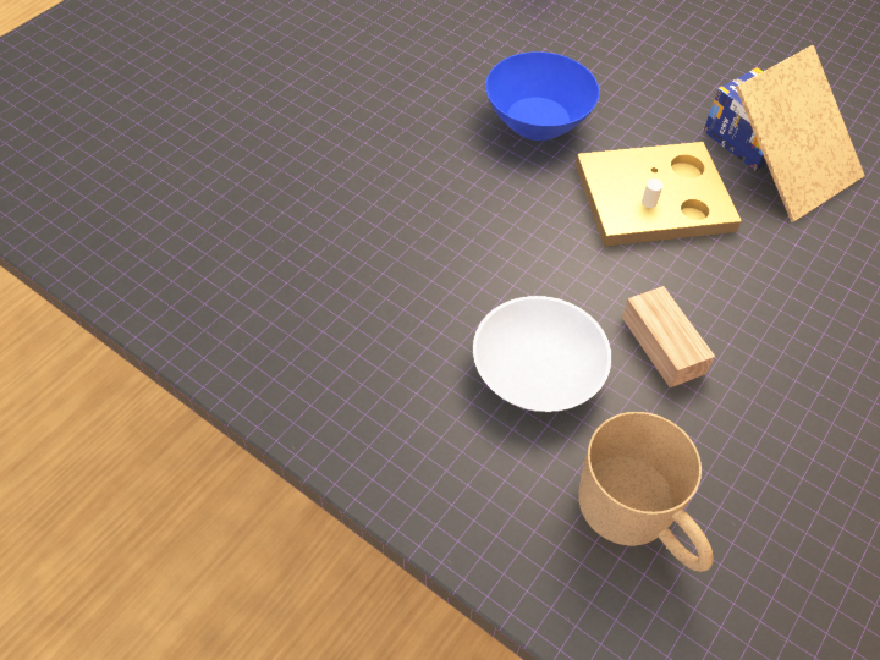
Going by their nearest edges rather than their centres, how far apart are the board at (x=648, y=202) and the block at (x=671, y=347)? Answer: 76 millimeters
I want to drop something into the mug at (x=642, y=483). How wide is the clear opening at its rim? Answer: 79 millimeters
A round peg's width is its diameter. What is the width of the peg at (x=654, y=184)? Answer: 16 millimeters
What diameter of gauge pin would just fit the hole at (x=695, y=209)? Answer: 28 millimeters
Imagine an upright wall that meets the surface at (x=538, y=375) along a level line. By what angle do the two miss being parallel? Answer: 90°
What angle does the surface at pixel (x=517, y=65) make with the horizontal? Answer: 65°
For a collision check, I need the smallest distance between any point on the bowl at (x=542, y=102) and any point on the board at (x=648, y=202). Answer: 26 millimeters
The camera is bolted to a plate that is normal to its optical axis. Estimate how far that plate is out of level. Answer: 35°
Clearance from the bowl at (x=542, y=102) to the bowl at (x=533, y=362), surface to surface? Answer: 204 millimeters
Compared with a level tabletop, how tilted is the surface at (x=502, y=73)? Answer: 64°
